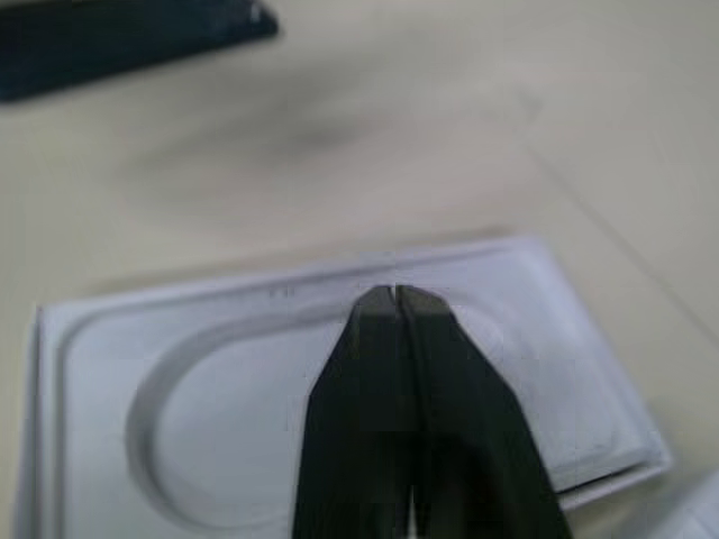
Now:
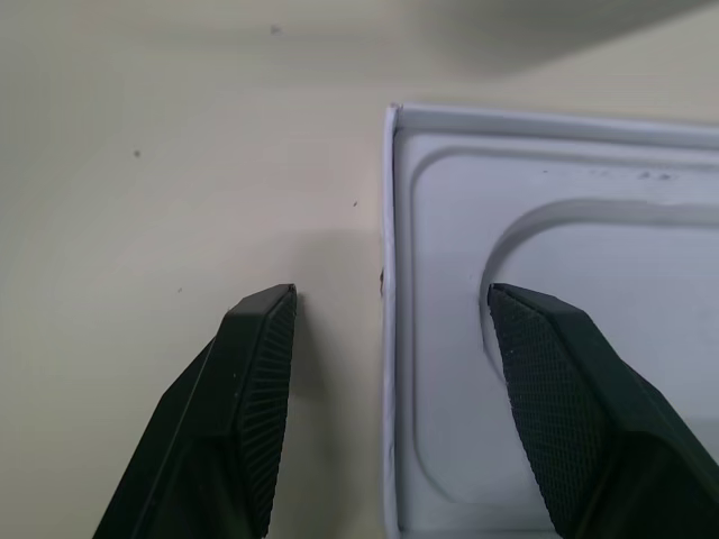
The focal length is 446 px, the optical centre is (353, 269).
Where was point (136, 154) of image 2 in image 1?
out of view
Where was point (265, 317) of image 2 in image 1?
on the gripper
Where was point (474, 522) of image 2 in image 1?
out of view
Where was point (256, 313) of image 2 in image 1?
on the gripper
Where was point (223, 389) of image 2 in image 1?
on the gripper
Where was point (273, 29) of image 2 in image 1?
out of view
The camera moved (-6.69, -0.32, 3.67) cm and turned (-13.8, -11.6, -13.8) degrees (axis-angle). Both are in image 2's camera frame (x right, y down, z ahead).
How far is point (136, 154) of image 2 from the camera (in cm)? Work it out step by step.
In image 1: out of view, so can't triangulate
Depth by eye ≈ 12.2 cm
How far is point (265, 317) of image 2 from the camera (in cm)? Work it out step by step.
In image 1: it moves with the camera, so can't triangulate
Depth by eye ≈ 7.7 cm
